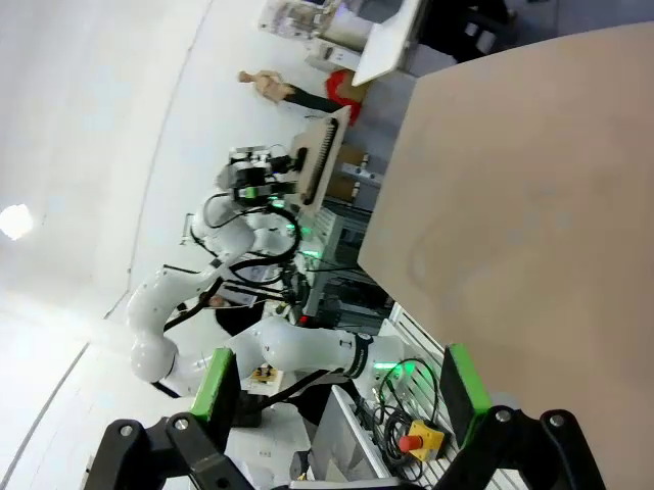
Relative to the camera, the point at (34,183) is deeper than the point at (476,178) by 3.68 m.
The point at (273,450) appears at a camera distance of 2.94 m.
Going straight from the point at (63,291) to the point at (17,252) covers 1.37 m.
